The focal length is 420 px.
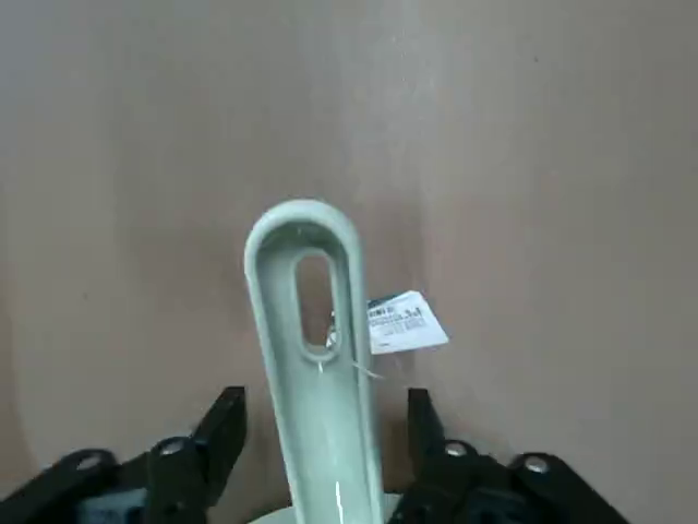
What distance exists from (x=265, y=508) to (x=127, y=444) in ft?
0.247

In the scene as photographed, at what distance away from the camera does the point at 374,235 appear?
0.651ft

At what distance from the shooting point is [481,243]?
0.649ft

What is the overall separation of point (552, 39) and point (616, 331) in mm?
139

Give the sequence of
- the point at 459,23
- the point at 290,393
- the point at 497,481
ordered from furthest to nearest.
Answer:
1. the point at 459,23
2. the point at 290,393
3. the point at 497,481

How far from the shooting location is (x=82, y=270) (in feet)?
0.664

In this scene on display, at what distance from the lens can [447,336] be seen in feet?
0.658

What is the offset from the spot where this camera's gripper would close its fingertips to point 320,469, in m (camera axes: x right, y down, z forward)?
(-0.003, 0.025, 0.002)

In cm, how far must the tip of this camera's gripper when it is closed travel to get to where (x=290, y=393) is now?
1.7

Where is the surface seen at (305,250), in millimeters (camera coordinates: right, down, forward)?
(-14, -6, 134)

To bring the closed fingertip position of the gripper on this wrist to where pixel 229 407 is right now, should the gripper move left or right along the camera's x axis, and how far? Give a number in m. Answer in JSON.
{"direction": "left", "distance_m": 0.029}

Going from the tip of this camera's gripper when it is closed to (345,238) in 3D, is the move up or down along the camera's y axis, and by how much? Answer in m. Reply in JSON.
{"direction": "up", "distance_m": 0.059}

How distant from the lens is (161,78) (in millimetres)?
196

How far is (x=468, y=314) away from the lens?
0.656ft

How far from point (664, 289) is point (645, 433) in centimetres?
7.0

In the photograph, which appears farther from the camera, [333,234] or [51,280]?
[51,280]

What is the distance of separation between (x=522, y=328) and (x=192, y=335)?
0.158 metres

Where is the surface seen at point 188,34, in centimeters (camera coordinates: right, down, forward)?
(-7.5, -10.8, 19.4)

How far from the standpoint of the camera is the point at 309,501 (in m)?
0.164

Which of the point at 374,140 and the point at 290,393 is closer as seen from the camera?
the point at 290,393

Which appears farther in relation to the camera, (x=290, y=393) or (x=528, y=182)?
(x=528, y=182)

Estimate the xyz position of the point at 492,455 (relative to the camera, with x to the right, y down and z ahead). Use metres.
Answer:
(0.069, 0.091, 0.204)

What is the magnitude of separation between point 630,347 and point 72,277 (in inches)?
10.62

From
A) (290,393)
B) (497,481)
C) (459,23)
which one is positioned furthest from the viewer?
(459,23)

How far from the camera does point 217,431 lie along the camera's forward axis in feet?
0.384

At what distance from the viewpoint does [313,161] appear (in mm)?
197

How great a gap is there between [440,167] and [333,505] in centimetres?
15.1
